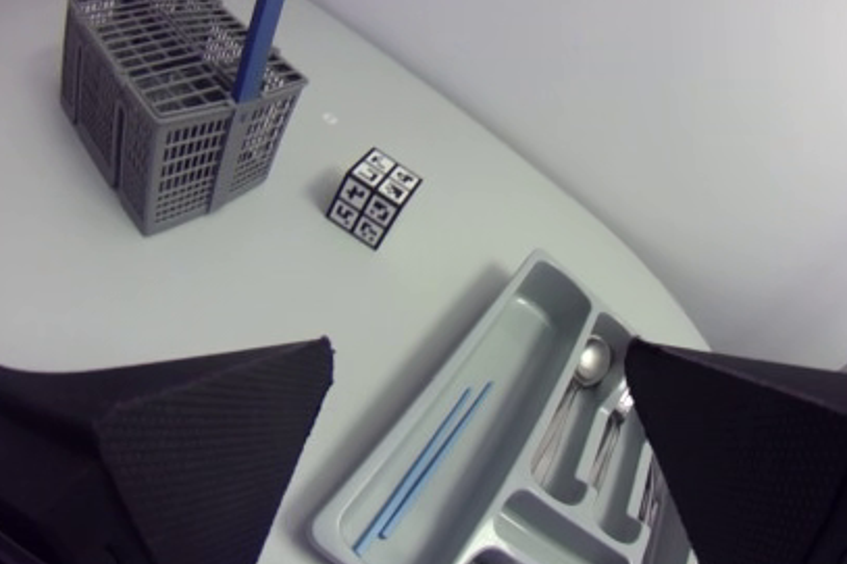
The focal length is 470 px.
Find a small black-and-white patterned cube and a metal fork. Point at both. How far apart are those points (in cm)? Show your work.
Small black-and-white patterned cube: at (375, 190), depth ≈ 41.0 cm
Metal fork: at (612, 427), depth ≈ 43.5 cm
Gap across the image ≈ 32.4 cm
Depth gap = 43.5 - 41.0 = 2.5 cm
Total distance = √(gap across the image² + depth gap²) = √(32.4² + 2.5²) = 32.5 cm
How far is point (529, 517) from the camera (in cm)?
30.1
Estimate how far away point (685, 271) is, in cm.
77.9
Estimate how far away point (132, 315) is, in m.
0.259
